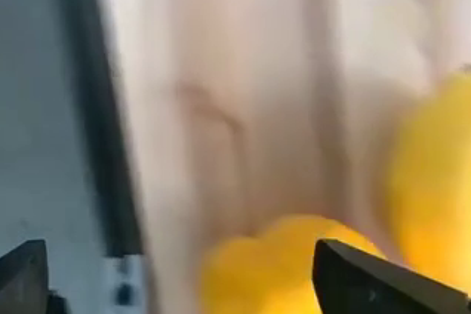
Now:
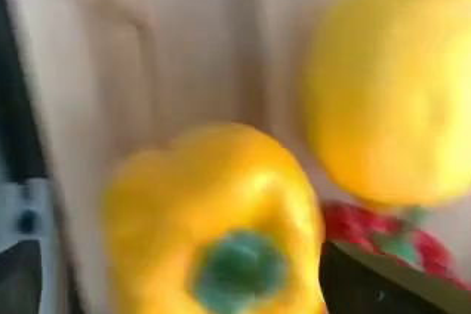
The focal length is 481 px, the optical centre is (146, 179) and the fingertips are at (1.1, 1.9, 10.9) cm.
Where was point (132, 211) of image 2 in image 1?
[225, 291]
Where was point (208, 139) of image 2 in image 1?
[296, 231]
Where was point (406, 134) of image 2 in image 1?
out of view
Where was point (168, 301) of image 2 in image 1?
out of view
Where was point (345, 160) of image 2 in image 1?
[430, 257]
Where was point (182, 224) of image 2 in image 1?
[274, 307]
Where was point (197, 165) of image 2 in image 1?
[287, 253]
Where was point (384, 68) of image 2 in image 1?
[467, 178]
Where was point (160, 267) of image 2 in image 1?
out of view
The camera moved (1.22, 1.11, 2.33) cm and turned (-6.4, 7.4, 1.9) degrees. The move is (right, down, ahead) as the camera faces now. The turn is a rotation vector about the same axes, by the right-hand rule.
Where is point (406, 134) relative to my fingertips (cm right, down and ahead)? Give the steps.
Same point in image 1: out of view, so can't triangulate
Estimated depth ~ 14.4 cm
Right of the camera = (x - centre x) * depth / focal length = (406 - 146) * 14.4 / 481 = 7.8 cm
Down from the camera = (y - centre y) * depth / focal length = (134 - 179) * 14.4 / 481 = -1.3 cm
Offset = (right, down, depth) - fingertips = (7.8, -1.3, 14.4) - (1.1, 1.9, 10.9) = (6.7, -3.2, 3.5) cm
Between the fingers? no
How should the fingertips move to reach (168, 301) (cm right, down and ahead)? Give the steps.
Same point in image 1: out of view, so can't triangulate
Estimated depth ~ 13.8 cm
Right of the camera = (x - centre x) * depth / focal length = (168 - 146) * 13.8 / 481 = 0.6 cm
Down from the camera = (y - centre y) * depth / focal length = (301 - 179) * 13.8 / 481 = 3.5 cm
Offset = (right, down, depth) - fingertips = (0.6, 3.5, 13.8) - (1.1, 1.9, 10.9) = (-0.5, 1.6, 2.9) cm
Between the fingers? no
